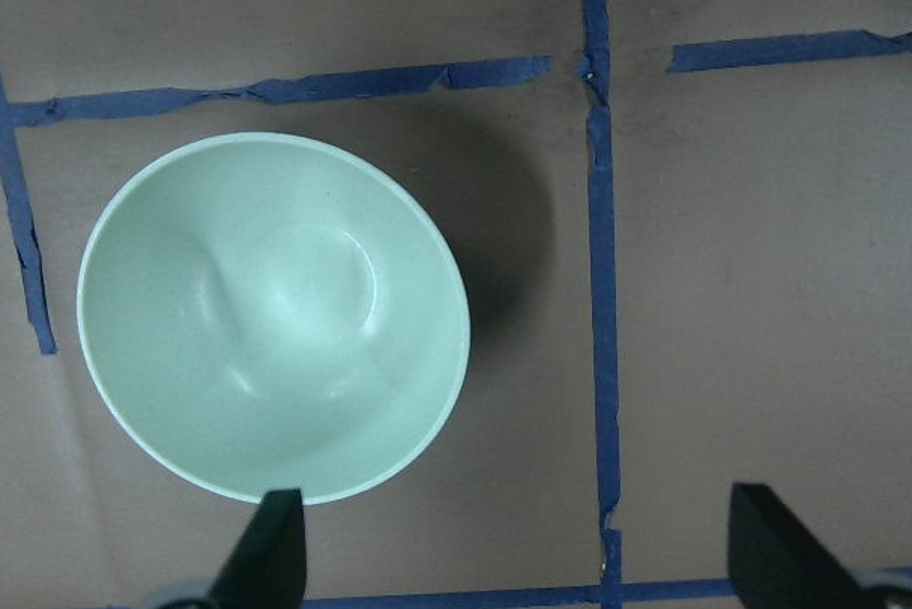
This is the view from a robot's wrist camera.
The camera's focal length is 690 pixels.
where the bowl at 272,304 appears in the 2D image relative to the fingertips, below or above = above
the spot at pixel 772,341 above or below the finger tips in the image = above
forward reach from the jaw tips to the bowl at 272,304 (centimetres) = 13
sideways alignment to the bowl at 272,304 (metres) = left by 0.09
